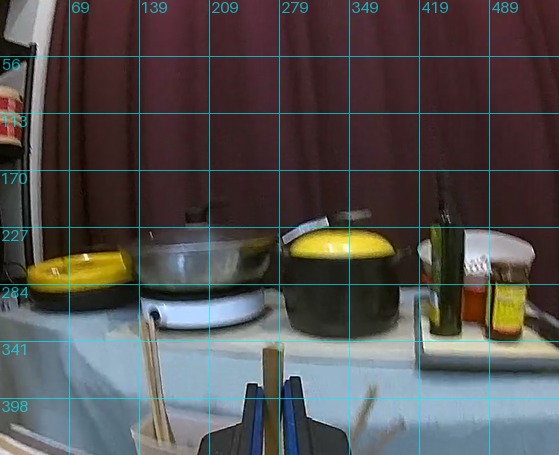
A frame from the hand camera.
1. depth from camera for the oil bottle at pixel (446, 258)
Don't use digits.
sixty-one centimetres
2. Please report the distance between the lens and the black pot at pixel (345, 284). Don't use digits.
sixty-six centimetres
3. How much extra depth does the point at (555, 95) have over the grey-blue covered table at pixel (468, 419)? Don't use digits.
thirty-eight centimetres
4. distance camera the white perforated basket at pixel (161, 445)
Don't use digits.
thirty-one centimetres
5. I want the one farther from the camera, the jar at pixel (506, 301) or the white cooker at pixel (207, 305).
the white cooker
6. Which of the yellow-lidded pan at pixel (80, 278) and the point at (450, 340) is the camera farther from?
the yellow-lidded pan at pixel (80, 278)
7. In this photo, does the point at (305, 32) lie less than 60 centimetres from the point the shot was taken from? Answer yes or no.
no
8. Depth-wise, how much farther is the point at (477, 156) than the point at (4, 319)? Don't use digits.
eighteen centimetres
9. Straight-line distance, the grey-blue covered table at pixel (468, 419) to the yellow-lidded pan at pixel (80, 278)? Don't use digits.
seventy-five centimetres
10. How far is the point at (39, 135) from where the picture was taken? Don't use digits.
one hundred sixteen centimetres
